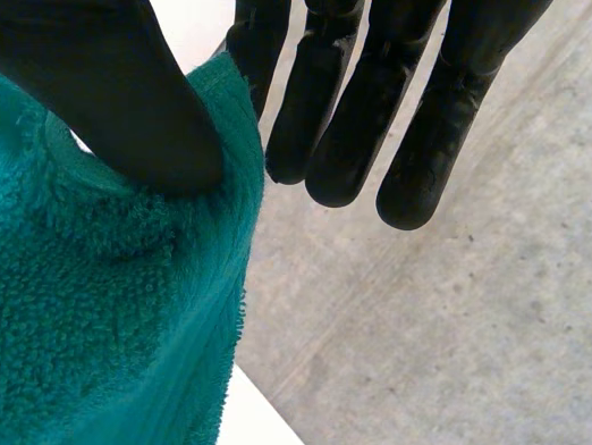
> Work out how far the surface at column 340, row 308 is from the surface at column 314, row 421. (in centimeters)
19.1
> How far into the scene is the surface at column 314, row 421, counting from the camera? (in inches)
29.2
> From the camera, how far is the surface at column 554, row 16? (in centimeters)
71.3
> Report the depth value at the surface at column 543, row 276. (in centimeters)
65.5
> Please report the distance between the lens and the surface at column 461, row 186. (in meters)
0.721
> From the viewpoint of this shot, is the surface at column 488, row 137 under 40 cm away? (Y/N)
N
